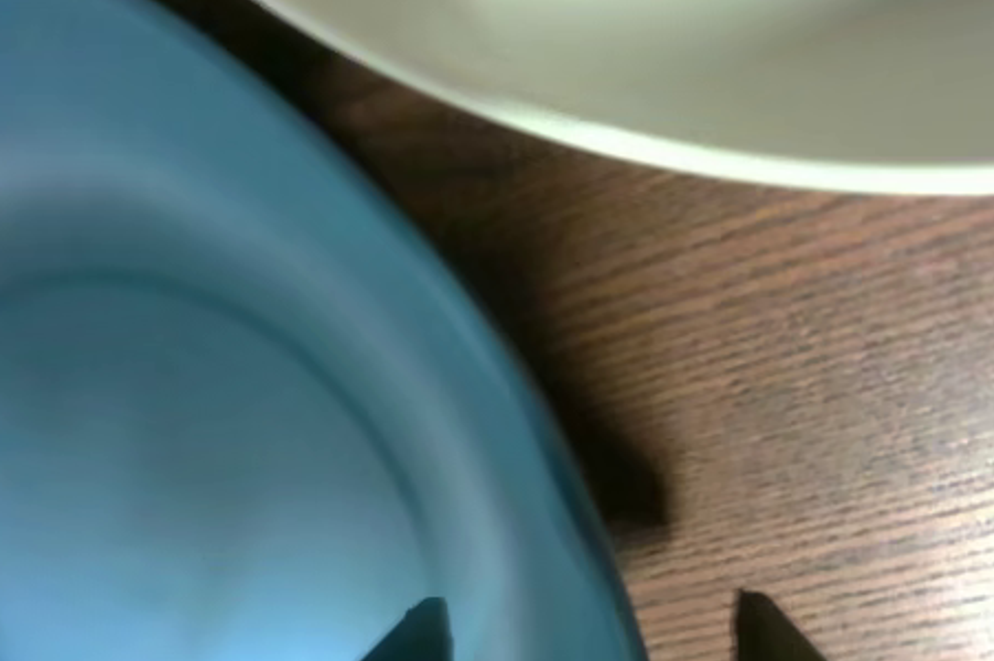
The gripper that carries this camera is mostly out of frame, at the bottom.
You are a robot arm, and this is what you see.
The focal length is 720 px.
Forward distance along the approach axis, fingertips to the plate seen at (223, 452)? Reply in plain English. The gripper's remaining advance to be level with the plate seen at (223, 452) is 0.035 m.
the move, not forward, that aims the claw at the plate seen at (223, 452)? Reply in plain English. In the wrist camera view, aligning the jaws with the plate seen at (223, 452) takes a move of 0.061 m to the left and 0.007 m up.
